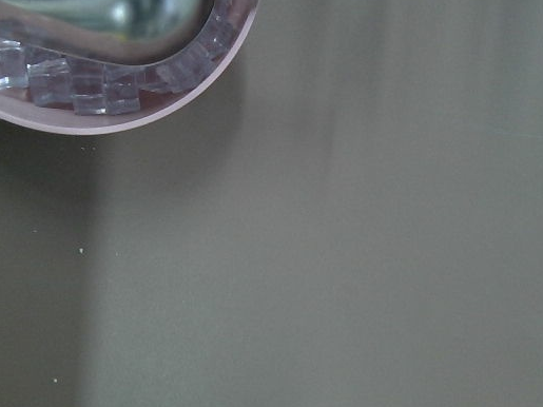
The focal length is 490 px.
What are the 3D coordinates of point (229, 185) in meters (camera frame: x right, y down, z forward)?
(-0.032, -0.014, 0.367)

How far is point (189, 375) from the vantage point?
1.226 ft

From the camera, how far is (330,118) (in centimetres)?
37.5

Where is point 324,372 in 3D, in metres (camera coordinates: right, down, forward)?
(0.042, 0.134, 0.390)

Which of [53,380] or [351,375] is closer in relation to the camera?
[53,380]

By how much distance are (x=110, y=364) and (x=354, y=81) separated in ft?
0.931

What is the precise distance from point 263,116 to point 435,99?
0.452ft

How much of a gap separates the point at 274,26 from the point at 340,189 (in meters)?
0.132

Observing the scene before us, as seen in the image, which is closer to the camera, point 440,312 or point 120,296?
point 120,296

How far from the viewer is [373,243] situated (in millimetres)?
388

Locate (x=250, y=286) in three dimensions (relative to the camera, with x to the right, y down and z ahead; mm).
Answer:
(-16, 64, 376)

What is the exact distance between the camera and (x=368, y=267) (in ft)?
1.277

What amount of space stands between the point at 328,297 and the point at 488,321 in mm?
137

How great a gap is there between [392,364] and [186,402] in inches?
6.56

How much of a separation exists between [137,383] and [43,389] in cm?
6.9

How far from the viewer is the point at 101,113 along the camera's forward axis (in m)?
0.305

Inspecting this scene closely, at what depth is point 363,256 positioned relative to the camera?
0.388 metres

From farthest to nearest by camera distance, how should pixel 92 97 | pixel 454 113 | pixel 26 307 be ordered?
pixel 454 113, pixel 26 307, pixel 92 97

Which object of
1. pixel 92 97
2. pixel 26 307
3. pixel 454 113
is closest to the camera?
pixel 92 97

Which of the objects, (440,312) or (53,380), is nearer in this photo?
(53,380)

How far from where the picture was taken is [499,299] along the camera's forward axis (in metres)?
0.409

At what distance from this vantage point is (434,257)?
0.397m

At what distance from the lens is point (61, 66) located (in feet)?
0.952
